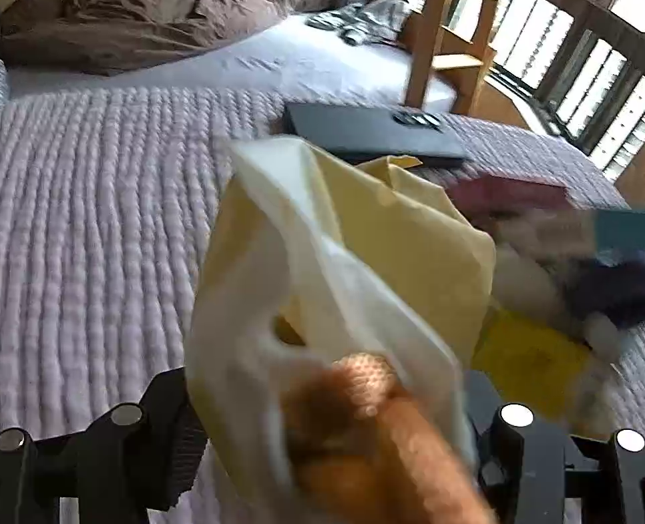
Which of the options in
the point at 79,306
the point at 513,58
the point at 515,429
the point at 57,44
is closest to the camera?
the point at 515,429

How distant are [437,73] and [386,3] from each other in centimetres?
39.8

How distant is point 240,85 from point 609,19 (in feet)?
5.335

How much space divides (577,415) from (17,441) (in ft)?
0.715

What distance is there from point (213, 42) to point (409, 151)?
1.219 metres

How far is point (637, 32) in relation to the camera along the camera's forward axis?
108.9 centimetres

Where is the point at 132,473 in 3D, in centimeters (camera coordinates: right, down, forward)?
(-3.5, 4.0, 6.4)

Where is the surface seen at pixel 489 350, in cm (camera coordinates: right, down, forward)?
(7.4, 4.0, 17.0)

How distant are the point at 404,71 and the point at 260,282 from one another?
158.4 centimetres

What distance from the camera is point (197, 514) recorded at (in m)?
0.145

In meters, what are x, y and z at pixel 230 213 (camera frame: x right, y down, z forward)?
(-0.019, -0.010, 0.083)

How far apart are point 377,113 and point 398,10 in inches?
58.60

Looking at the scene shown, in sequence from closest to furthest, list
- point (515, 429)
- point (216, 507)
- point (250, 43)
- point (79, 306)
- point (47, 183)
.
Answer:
point (515, 429), point (216, 507), point (79, 306), point (47, 183), point (250, 43)

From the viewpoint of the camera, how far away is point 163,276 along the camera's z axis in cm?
21.2

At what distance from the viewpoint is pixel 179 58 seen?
1.165 metres

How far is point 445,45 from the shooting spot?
1.465 meters

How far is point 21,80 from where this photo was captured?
929 mm

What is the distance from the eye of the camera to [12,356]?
0.515ft

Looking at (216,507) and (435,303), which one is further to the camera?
(216,507)

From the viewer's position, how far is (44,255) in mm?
196

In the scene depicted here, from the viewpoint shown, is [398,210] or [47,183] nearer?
[398,210]

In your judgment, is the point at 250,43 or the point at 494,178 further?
the point at 250,43

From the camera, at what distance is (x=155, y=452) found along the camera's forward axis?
0.071m
